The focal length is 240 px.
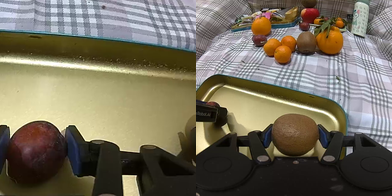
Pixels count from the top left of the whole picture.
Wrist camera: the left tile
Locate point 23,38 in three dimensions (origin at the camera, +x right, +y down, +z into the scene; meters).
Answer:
(-0.055, -0.044, 0.165)

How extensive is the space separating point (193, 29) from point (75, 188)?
0.179 metres

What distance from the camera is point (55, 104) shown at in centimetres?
17.9

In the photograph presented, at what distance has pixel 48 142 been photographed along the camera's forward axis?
0.427 feet

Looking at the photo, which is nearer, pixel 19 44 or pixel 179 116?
pixel 19 44

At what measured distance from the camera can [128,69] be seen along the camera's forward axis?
0.203 m

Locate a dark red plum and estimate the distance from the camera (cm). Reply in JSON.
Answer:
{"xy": [36, 152], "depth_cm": 12.5}

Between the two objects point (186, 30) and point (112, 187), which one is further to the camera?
point (186, 30)

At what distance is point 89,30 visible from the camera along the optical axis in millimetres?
186

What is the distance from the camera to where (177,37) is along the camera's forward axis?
8.15 inches

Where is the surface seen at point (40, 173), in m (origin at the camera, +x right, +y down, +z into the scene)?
(-0.031, 0.043, 0.127)

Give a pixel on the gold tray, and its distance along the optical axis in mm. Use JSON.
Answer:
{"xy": [100, 73], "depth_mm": 197}

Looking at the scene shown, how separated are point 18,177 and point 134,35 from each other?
142 millimetres

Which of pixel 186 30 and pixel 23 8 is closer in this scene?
pixel 23 8

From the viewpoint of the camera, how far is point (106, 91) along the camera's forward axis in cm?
19.4

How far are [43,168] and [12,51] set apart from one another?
98mm

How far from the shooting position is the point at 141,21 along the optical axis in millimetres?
204

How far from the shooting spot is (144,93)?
20.3 centimetres

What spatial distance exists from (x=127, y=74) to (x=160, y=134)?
59 millimetres
